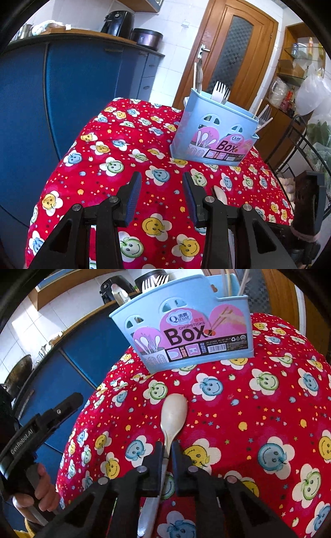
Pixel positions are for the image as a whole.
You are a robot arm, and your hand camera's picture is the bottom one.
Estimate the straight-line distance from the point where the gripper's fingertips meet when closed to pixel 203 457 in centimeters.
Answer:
4.0

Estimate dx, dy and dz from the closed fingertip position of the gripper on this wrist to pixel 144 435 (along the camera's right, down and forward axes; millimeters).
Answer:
(-27, -8, 22)

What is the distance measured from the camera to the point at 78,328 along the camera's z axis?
0.375m

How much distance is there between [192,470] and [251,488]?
0.182 feet

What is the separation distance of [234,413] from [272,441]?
0.163 ft

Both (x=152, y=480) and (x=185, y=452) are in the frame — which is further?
(x=185, y=452)

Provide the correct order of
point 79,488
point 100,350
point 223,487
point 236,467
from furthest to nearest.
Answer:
point 100,350
point 79,488
point 236,467
point 223,487

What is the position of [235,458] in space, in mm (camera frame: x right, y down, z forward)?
(60, 39, 92)

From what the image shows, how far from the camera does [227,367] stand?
14.3 centimetres

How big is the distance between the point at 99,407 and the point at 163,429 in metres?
0.168

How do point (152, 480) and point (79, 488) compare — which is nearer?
point (152, 480)

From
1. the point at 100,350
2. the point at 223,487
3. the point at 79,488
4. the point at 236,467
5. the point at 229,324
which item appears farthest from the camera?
the point at 100,350

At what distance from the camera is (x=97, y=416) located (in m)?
0.224

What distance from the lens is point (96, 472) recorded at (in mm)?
148

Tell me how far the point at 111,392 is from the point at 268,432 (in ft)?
0.884

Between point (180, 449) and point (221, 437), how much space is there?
41mm

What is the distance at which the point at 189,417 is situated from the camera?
5.37 inches

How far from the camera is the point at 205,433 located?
119 millimetres

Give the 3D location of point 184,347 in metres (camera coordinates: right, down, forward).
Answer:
(0.026, -0.090, 0.158)

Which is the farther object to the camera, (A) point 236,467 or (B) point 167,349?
(B) point 167,349

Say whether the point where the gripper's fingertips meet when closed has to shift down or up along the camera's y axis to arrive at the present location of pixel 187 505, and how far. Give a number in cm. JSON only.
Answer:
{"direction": "down", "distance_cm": 4.2}

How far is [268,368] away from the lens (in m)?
0.113

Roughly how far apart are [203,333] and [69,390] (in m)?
0.581

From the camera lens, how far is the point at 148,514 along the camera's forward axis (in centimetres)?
8.4

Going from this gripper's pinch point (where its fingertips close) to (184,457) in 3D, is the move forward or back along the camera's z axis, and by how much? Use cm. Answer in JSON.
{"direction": "back", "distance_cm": 3.5}

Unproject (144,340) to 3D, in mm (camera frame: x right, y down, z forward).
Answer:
(-31, -106, 161)

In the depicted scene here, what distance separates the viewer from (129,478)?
69 millimetres
